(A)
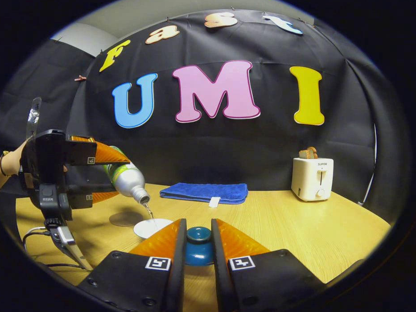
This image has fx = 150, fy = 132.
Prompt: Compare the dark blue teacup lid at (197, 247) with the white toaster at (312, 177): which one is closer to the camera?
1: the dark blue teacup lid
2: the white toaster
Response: 1

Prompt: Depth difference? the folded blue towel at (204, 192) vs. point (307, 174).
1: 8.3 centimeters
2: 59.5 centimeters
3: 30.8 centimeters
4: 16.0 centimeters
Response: 4

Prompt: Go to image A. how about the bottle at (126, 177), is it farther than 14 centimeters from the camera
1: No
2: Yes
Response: 2

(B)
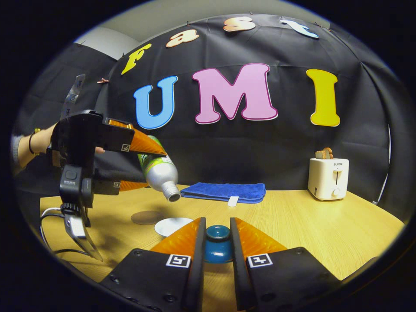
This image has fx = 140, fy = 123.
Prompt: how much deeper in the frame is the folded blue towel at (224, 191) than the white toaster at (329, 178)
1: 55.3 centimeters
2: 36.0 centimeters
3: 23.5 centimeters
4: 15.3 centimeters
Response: 3

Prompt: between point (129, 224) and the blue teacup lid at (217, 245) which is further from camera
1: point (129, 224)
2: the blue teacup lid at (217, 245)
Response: 1

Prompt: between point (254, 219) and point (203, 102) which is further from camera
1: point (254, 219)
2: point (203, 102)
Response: 2

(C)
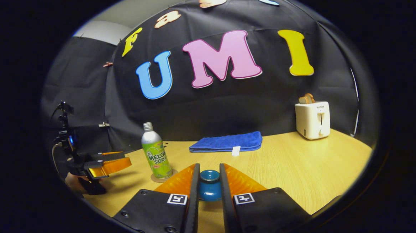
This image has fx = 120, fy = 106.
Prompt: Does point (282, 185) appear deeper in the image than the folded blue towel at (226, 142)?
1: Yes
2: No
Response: 2

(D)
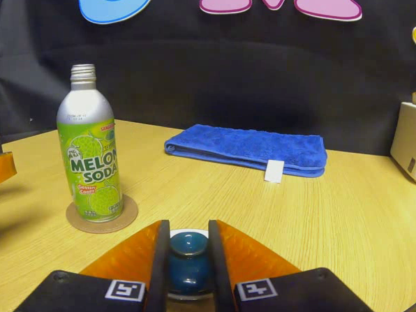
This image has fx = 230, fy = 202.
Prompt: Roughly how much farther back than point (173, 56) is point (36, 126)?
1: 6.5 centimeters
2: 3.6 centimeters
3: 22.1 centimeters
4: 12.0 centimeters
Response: 3

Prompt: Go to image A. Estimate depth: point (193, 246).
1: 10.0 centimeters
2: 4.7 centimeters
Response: 1

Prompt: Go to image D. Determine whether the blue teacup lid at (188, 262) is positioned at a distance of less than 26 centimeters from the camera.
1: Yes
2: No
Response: 1

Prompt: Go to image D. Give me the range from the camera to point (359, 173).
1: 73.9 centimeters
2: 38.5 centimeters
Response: 2

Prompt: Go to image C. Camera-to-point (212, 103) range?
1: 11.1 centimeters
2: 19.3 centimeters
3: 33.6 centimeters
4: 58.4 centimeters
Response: 4

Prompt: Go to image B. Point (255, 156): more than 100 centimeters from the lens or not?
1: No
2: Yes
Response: 1

